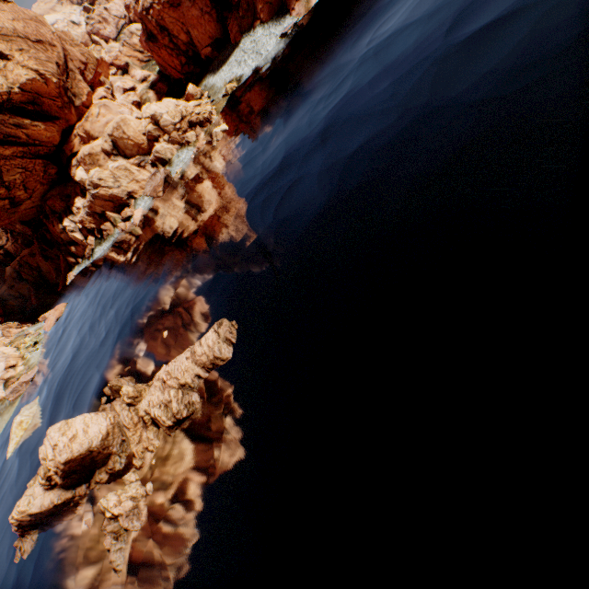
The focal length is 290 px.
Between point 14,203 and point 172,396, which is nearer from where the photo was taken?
point 172,396

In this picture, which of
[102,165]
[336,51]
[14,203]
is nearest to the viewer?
[336,51]

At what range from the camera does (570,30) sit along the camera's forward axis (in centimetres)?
940

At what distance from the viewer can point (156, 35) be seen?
179 ft

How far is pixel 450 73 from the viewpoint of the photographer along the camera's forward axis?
1221 centimetres

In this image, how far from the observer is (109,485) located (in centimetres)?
1357

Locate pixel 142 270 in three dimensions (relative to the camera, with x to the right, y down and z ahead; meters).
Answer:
(-13.91, -2.23, 26.89)

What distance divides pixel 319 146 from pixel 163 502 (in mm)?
17926

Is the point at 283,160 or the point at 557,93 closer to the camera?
the point at 557,93

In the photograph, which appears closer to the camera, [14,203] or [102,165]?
[102,165]

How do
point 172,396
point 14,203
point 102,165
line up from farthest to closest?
point 14,203 > point 102,165 > point 172,396

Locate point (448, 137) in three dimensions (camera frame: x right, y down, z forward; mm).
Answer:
(5496, -5595, 10500)

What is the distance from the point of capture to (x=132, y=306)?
77.4 ft

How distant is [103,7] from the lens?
7994 centimetres

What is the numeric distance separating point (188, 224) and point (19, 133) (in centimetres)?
3535

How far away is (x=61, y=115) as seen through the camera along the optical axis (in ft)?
140

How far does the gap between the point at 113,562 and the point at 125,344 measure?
12.9 meters

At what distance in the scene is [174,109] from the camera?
38.9 metres

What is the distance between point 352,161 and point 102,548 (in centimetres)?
1934

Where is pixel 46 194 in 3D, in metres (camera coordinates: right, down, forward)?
(-42.32, -17.04, 50.25)

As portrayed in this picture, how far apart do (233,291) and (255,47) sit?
1661 inches

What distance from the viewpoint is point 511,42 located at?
10820 millimetres

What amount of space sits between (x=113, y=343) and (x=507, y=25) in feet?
92.6
